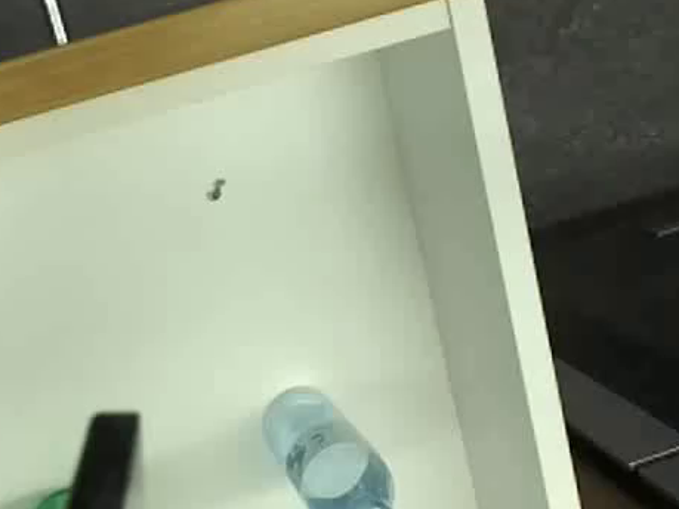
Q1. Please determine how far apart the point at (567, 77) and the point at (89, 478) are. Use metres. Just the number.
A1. 1.202

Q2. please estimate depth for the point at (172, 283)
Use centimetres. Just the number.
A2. 47.9

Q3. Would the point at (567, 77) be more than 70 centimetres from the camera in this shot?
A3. yes

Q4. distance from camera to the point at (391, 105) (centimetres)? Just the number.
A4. 48.3

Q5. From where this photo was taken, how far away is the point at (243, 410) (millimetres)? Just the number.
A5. 500

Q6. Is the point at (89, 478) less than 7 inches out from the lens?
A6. yes

